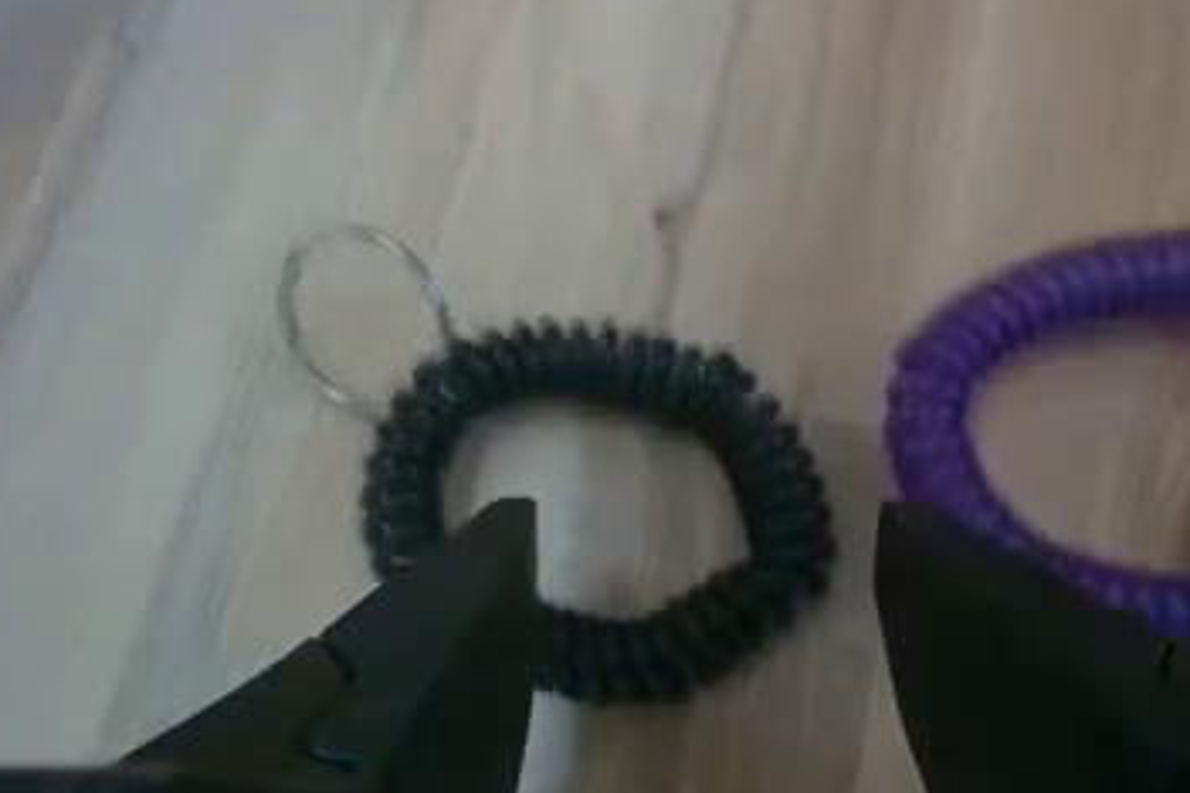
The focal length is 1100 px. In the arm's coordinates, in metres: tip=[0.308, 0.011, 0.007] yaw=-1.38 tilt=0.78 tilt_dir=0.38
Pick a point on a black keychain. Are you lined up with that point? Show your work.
Black keychain: at (598, 506)
Going straight down, the gripper lands at: (735, 594)
Offset right in the image ≈ -0.017 m
Offset up in the image ≈ 0.012 m
Image right, in the arm's axes = (cos(yaw), sin(yaw)) = (cos(-1.38), sin(-1.38)) = (0.190, -0.982)
Image up, in the arm's axes = (-sin(yaw), cos(yaw)) = (0.982, 0.190)
Move = offset right × image right + offset up × image up = -0.017 × (0.190, -0.982) + 0.012 × (0.982, 0.190) = (0.009, 0.019) m
Goal = tip + move = (0.308, 0.011) + (0.009, 0.019) = (0.317, 0.030) m
Distance to move = √(0.009² + 0.019²) = 0.021 m
Lined up (within 0.02 m)? 0.021 ≥ 0.02, so no
